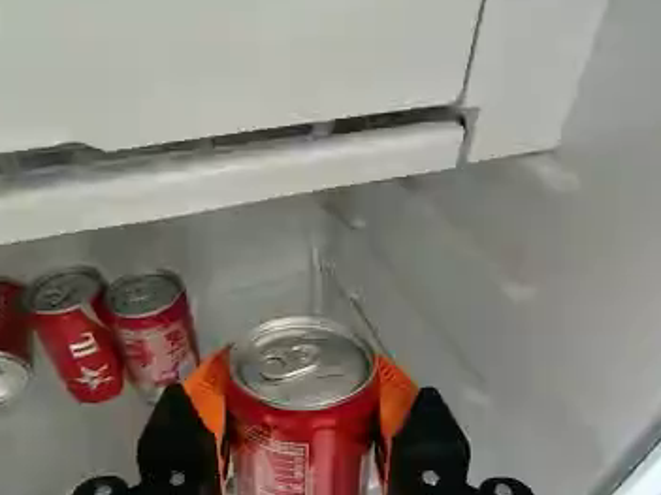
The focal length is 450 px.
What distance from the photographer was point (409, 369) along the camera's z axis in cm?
36.3

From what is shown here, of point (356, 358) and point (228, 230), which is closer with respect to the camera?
point (356, 358)

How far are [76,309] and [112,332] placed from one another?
3.0 centimetres

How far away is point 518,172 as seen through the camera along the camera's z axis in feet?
0.738

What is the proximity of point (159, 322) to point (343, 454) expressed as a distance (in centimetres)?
20.0

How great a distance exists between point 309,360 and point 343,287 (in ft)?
0.966

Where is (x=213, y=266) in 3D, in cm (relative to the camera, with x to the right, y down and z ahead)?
(-12.7, 2.2, 48.7)

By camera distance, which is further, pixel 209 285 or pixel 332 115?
pixel 209 285

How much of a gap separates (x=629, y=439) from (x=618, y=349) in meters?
0.042

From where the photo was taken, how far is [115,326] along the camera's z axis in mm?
306

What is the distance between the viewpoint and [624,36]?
166 millimetres

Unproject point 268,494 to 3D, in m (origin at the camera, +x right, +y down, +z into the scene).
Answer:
(-0.023, 0.090, 0.155)

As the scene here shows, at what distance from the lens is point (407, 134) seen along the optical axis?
6.88 inches

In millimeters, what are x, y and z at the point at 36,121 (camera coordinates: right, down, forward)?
(-78, -33, 119)

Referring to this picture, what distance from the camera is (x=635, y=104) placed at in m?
0.168

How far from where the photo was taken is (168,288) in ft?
1.064

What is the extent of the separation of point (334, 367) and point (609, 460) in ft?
0.474

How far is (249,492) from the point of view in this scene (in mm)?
159

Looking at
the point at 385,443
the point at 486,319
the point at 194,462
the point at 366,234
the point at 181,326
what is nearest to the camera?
the point at 194,462

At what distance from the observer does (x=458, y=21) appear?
153 mm

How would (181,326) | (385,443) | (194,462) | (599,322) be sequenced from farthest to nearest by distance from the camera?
(181,326), (599,322), (385,443), (194,462)

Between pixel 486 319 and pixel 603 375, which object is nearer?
pixel 603 375

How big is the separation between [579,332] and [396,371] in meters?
0.092
